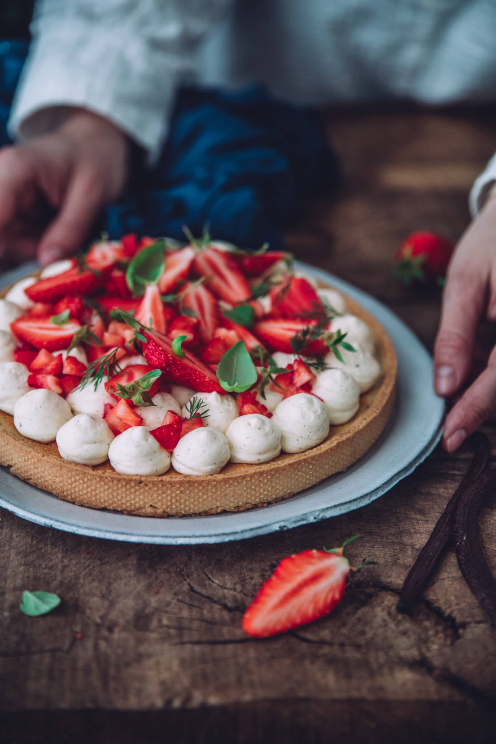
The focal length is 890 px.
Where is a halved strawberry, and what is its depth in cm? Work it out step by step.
Location: (297, 592)
Opposite edges: (245, 631), (345, 558)
Apparent size = √((345 − 245)² + (631 − 558)²) = 124 px
Real size ≈ 4.3 cm
Depth = focal length × real size ÷ apparent size = 890 × 4.3 ÷ 124 = 30.9 cm
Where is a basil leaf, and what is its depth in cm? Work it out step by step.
Location: (146, 267)
Opposite edges: (131, 291), (163, 240)
Apparent size = √((163 − 131)² + (291 − 240)²) = 60 px
Real size ≈ 2.7 cm
Depth = focal length × real size ÷ apparent size = 890 × 2.7 ÷ 60 = 40.0 cm
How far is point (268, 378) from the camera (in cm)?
35.7
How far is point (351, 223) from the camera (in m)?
0.572
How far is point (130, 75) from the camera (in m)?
0.532
